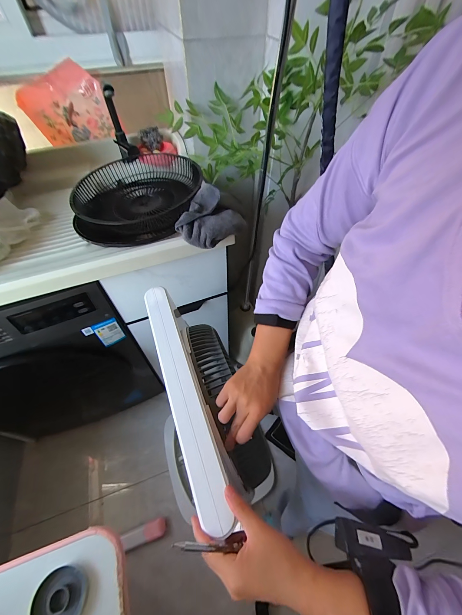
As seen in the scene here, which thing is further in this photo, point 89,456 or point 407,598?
point 89,456

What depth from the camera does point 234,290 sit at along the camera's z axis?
1148 mm

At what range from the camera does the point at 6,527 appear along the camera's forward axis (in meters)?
0.969

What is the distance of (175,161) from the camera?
2.435ft

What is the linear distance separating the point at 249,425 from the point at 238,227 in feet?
1.443

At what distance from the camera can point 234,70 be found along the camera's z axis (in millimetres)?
684

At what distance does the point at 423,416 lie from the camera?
18.4cm

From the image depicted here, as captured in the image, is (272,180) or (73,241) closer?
(73,241)

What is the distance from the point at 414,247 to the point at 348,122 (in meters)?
0.660

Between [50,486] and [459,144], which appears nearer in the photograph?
[459,144]

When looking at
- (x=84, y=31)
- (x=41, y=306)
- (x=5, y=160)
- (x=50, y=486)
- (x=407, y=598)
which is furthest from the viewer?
(x=50, y=486)

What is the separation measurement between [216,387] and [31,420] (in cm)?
99.3

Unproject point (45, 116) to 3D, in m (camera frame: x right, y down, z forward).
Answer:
(-0.701, -0.726, 0.961)

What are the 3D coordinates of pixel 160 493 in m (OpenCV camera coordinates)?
(-0.297, 0.778, 1.061)

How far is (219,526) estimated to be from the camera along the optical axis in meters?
0.293

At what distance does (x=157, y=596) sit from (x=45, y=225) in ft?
4.284

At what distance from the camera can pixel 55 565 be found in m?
0.439

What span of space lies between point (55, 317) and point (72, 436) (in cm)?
80.4

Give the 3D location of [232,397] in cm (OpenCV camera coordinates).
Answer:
(0.3, 12.8, 36.4)

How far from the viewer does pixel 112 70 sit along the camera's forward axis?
1006 mm

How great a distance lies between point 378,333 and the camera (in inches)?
8.19

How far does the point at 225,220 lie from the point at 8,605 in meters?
0.795

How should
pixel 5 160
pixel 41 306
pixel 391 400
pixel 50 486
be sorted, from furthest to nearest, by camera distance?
pixel 50 486
pixel 5 160
pixel 41 306
pixel 391 400
